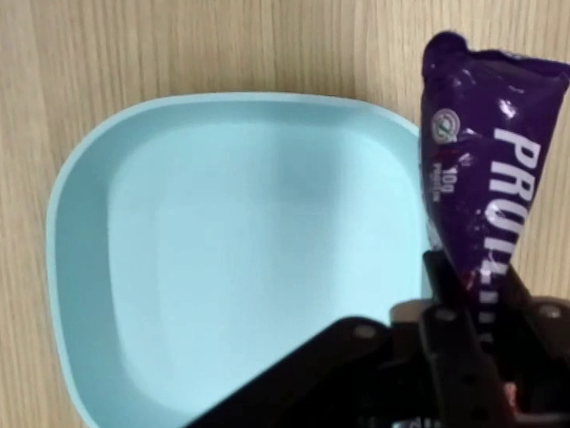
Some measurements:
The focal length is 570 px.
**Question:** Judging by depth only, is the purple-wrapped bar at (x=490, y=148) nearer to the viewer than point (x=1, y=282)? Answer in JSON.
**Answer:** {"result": true}

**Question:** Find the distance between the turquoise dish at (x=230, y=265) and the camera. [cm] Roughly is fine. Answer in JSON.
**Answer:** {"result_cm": 29}

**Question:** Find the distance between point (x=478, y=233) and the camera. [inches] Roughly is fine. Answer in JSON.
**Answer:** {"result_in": 5}

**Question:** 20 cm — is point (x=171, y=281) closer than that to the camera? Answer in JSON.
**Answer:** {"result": false}

